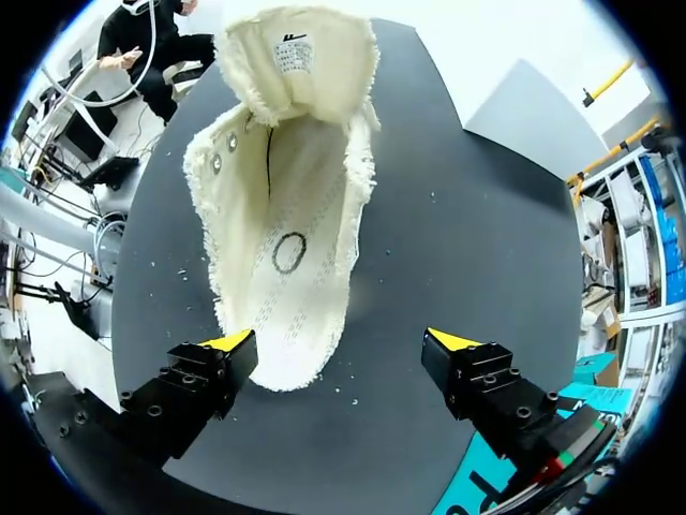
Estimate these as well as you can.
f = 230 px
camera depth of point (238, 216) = 13 cm
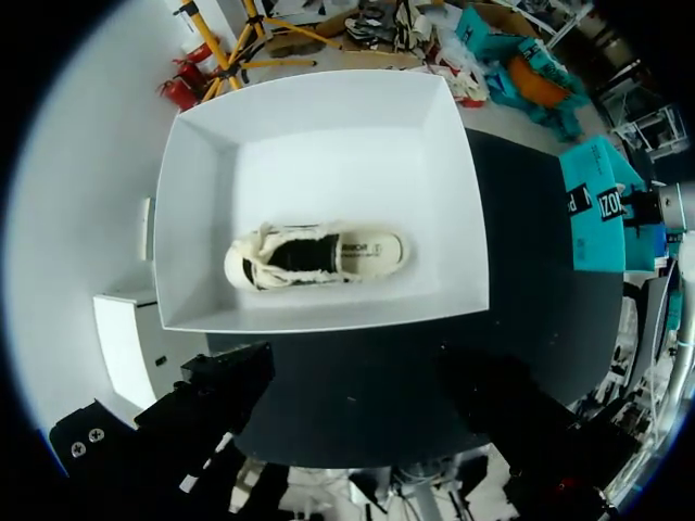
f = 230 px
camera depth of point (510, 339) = 35 cm
